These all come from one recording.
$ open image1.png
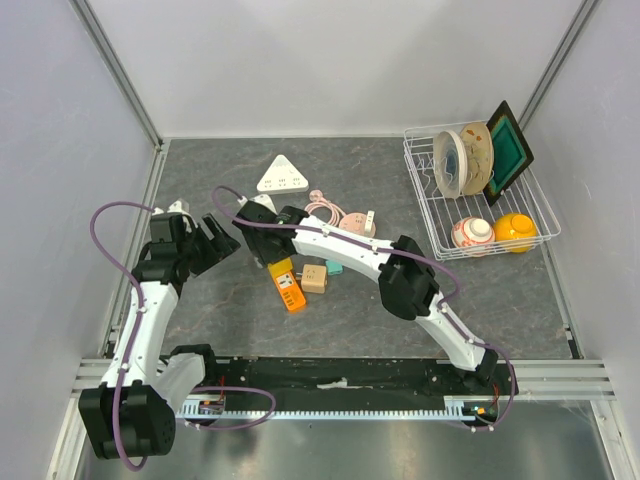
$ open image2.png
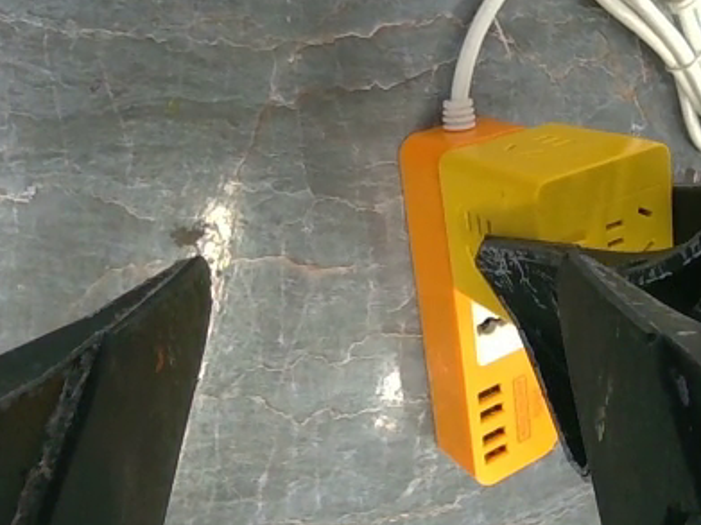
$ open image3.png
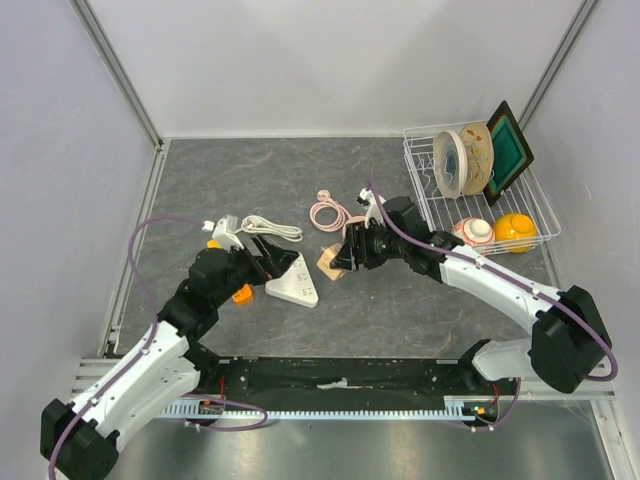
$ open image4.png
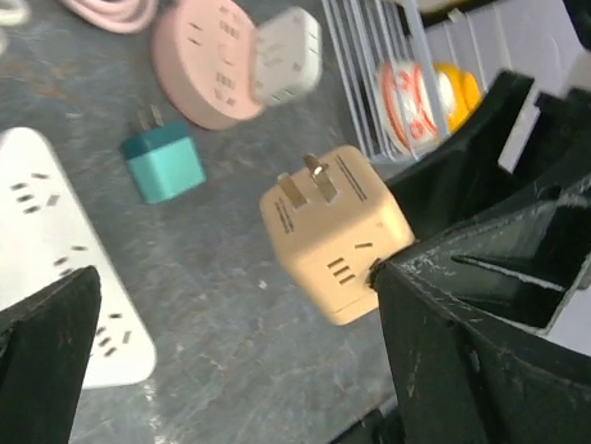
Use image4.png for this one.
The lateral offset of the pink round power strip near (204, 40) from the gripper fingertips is 2.6 cm to the left.
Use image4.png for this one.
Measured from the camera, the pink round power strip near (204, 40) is 36.5 cm away.
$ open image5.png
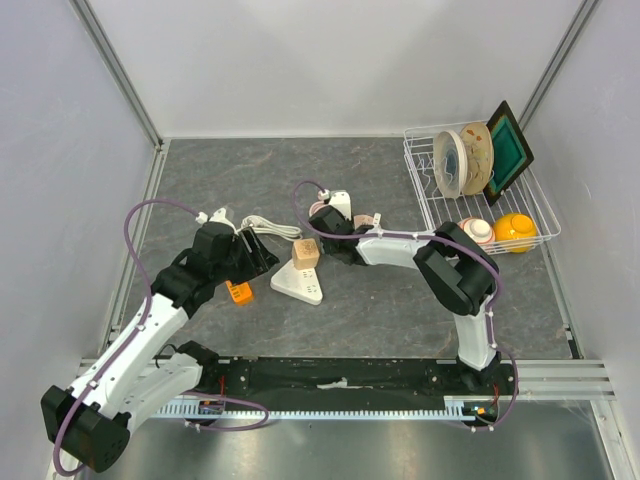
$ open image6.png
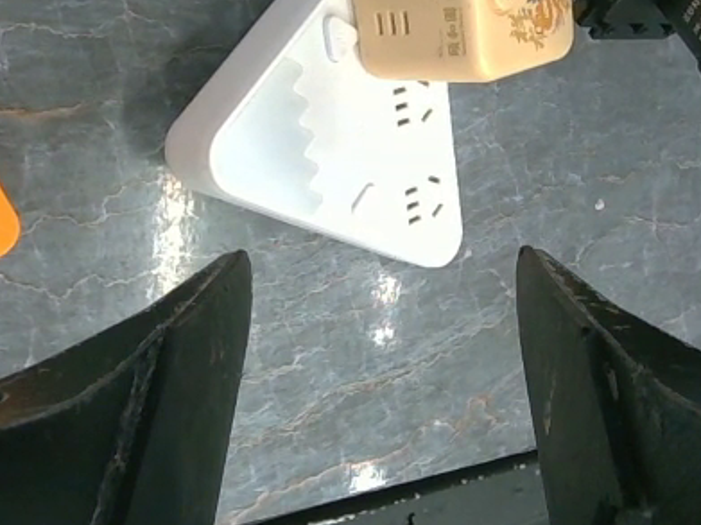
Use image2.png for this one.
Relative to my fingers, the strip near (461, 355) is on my right.
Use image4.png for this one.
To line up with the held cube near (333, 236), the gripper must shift right.
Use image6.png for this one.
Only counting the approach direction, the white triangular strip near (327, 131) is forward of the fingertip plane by 9.4 cm.
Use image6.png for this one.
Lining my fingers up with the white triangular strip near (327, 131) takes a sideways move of 2.1 cm to the left.
